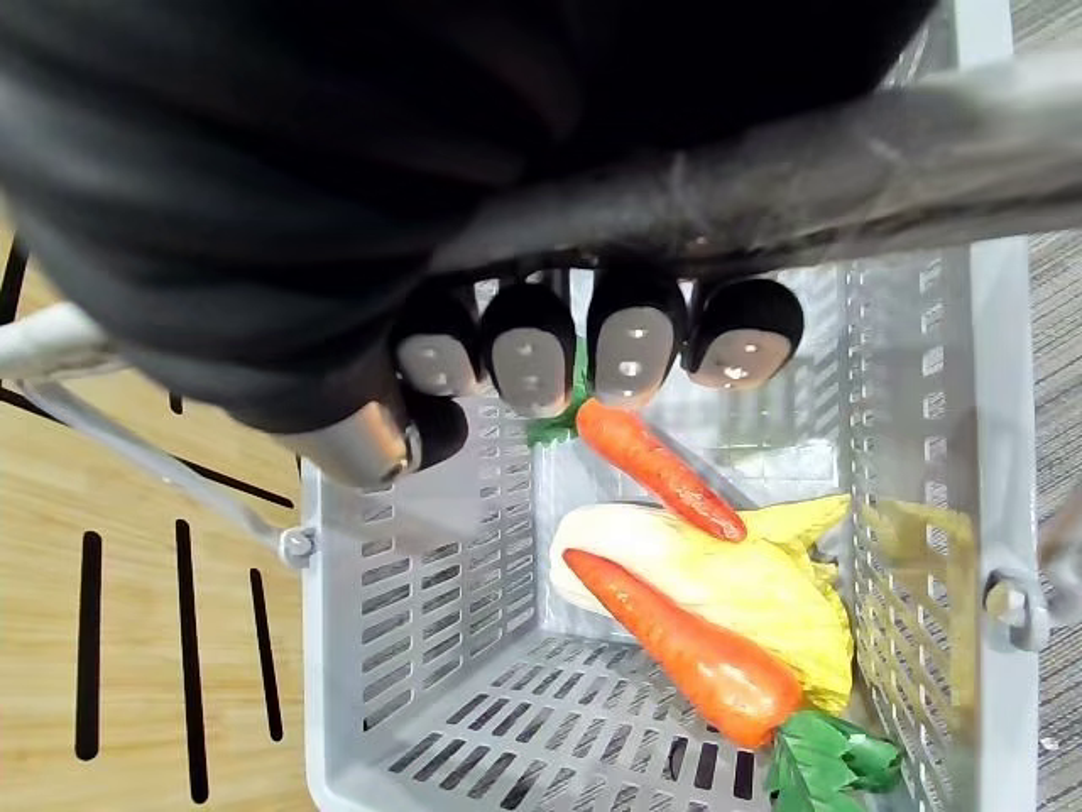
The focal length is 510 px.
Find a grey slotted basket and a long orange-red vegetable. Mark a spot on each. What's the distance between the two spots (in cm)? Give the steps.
Grey slotted basket: pixel (464, 692), depth ≈ 29.3 cm
Long orange-red vegetable: pixel (614, 432), depth ≈ 34.0 cm
Difference in the image plane ≈ 17.6 cm
Depth difference = 34.0 - 29.3 = 4.7 cm
Straight-line distance = sqrt(difference in the image plane^2 + depth difference^2) = sqrt(17.6^2 + 4.7^2) = 18.2 cm
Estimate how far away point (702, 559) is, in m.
0.297
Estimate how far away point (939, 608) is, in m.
0.131
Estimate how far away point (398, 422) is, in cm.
9.5
